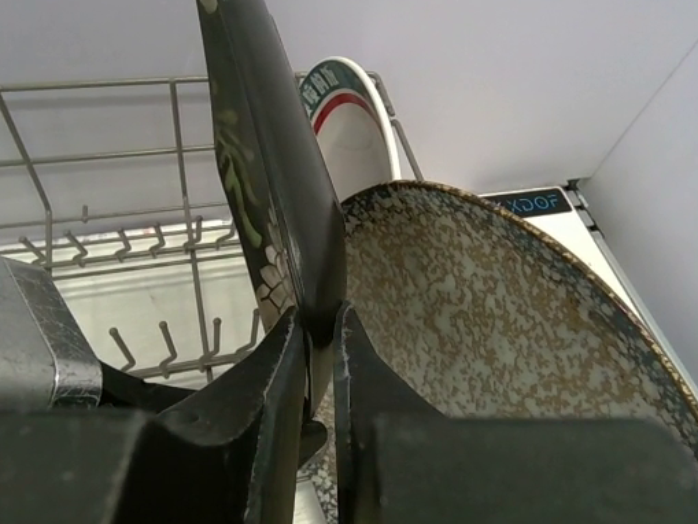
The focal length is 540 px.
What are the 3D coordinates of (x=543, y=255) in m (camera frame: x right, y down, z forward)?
(0.062, -0.002, 0.171)

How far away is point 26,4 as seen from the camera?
30.2 centimetres

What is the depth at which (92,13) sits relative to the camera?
12.45 inches

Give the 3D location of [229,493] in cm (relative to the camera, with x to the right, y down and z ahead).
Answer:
(-1.2, 2.4, 5.5)

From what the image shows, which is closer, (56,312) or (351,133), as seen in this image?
(56,312)

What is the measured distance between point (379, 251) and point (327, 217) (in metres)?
0.116

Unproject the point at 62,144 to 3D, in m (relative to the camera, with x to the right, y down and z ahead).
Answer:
(-0.210, -0.086, 0.388)

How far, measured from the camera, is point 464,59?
16.86 inches

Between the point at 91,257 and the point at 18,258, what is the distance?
0.057 meters

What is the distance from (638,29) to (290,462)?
1.585ft

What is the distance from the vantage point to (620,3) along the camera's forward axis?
0.421 m

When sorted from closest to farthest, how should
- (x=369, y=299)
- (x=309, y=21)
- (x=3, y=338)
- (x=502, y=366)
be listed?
(x=3, y=338) < (x=502, y=366) < (x=369, y=299) < (x=309, y=21)

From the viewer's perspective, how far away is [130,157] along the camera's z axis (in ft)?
1.346

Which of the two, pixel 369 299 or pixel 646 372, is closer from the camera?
pixel 646 372

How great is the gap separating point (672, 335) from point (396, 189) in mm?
459

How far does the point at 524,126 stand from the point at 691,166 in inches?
6.32

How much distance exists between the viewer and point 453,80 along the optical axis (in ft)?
1.454

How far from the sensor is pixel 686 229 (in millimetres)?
521

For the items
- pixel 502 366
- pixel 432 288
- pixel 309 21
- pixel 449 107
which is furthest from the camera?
pixel 449 107

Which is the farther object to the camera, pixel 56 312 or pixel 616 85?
pixel 616 85

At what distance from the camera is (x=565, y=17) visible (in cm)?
41.8

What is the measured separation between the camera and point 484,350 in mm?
216

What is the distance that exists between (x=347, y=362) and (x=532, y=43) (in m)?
0.412
